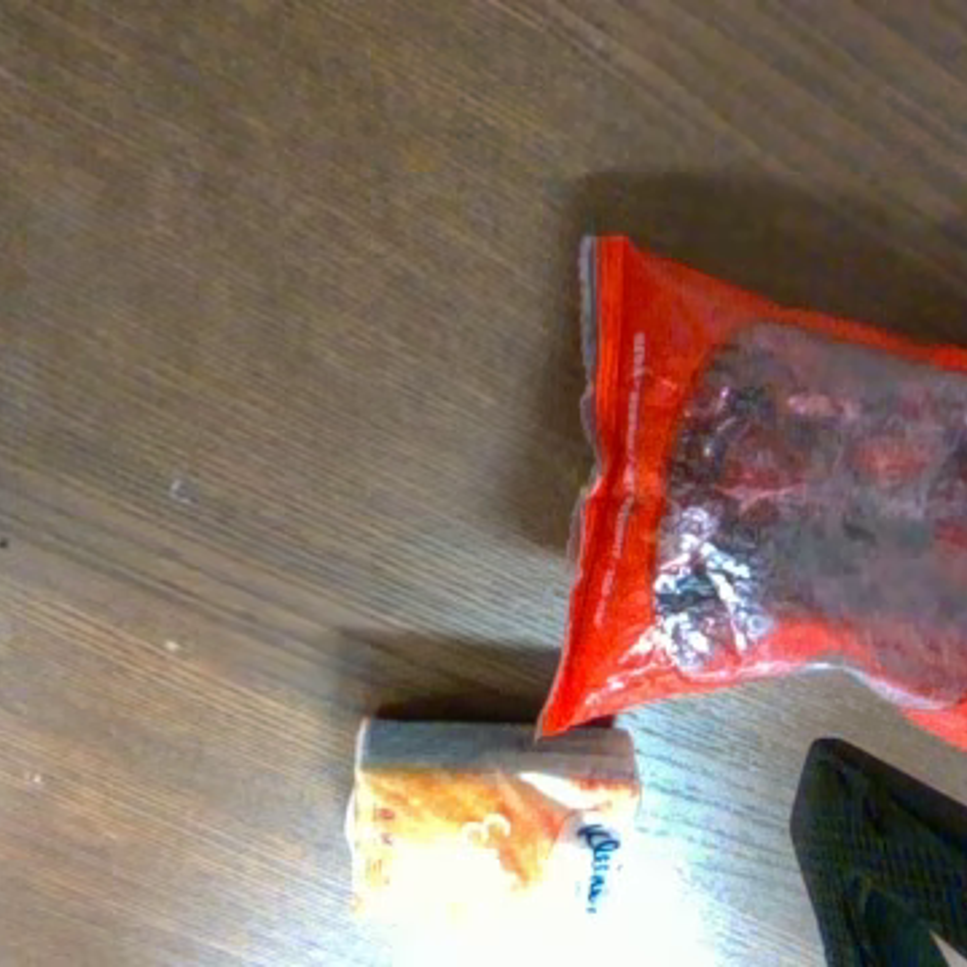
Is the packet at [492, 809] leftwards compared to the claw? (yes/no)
No.
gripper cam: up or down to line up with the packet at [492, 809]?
down
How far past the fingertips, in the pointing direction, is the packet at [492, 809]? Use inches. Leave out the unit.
3.6
